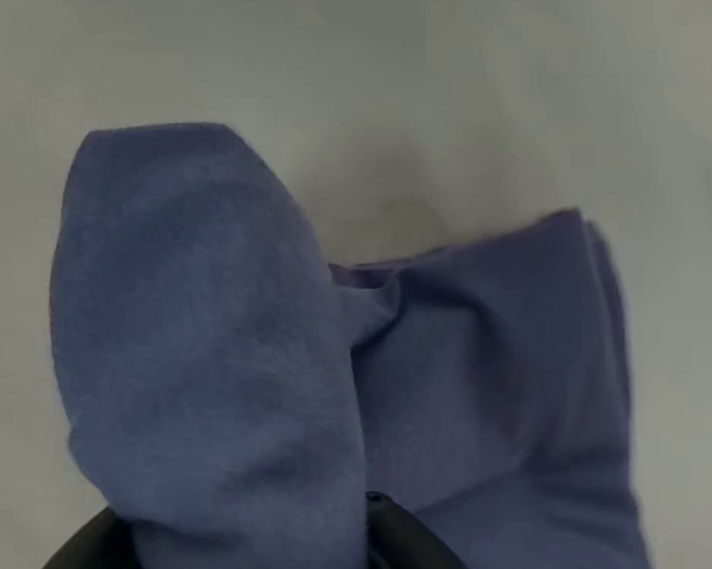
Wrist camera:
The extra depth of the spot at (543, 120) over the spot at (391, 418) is 0.071 m.
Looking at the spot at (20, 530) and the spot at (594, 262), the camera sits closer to the spot at (20, 530).
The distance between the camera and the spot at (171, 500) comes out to 0.064 m.
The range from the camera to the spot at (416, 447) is 0.155 m.
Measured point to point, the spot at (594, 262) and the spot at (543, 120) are 0.086 m apart.
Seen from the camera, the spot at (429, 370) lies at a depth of 0.162 m.
